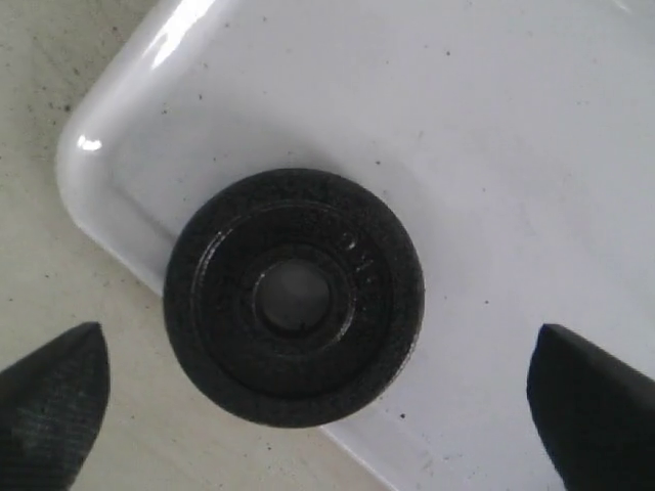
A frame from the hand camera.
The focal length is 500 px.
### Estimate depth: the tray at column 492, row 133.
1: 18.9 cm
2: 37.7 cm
1

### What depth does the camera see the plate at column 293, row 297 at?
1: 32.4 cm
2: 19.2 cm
2

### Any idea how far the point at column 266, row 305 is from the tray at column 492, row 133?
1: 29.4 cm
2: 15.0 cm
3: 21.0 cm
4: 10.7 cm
4

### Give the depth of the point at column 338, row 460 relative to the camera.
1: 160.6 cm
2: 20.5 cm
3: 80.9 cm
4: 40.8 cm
2

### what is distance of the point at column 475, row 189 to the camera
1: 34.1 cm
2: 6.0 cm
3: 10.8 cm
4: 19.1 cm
4

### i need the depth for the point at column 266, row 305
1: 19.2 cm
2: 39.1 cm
1

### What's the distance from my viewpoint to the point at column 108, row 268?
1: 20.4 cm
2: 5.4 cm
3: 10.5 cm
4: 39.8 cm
1

